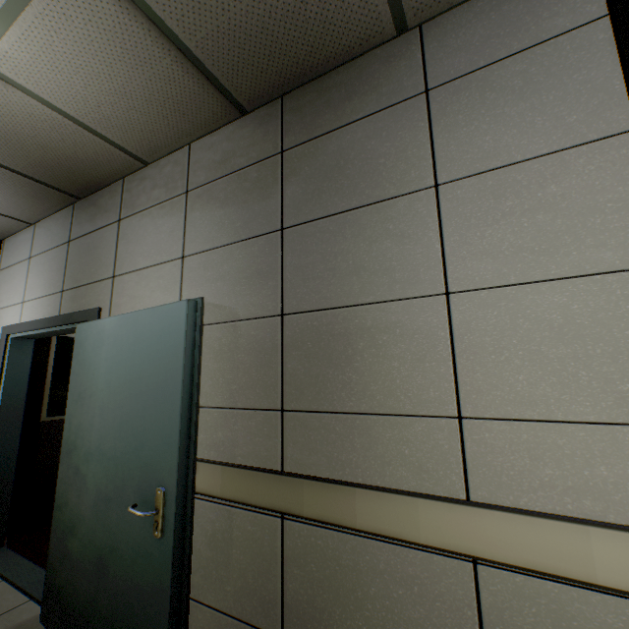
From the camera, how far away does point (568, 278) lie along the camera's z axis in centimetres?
110

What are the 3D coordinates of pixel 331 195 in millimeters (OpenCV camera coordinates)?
(90, -621, 1637)

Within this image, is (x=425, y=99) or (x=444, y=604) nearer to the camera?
(x=444, y=604)

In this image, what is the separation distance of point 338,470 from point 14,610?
9.26 feet

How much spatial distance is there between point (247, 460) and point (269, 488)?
209 mm

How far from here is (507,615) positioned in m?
1.04

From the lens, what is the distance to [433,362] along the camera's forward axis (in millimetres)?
1272

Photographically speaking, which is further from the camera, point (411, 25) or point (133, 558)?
point (133, 558)

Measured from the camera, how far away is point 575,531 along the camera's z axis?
3.16 ft

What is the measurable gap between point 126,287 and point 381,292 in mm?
2011

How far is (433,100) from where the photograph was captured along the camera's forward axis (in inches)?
56.9

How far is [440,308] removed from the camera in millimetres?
1292

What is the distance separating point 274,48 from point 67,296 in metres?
2.66

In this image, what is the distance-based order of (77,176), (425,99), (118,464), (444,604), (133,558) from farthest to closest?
(77,176) → (118,464) → (133,558) → (425,99) → (444,604)

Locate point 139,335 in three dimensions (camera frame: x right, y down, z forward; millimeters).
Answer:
(-1084, 131, 1943)

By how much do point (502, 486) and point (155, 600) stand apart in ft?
5.46

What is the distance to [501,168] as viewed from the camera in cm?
126

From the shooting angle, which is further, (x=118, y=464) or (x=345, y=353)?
(x=118, y=464)

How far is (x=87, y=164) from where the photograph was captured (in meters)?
2.48

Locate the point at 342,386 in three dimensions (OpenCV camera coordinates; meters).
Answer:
(0.13, 0.33, 1.44)

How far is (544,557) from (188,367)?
1.62 meters

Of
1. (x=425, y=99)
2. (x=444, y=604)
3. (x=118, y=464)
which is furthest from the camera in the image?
(x=118, y=464)

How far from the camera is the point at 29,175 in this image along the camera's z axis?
2.60m
